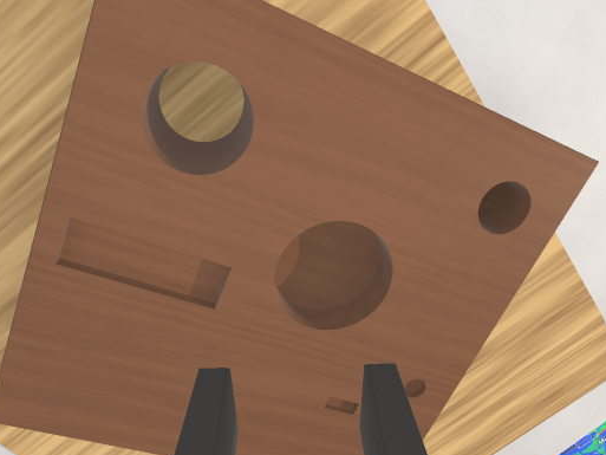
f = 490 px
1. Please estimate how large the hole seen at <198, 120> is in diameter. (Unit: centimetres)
4
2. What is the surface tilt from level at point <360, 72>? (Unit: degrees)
0
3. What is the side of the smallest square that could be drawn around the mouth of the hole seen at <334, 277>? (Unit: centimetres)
5
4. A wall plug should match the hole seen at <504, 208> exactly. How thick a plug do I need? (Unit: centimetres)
2
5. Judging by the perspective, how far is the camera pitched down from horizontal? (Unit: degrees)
67
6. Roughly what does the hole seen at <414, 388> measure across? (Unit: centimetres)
1
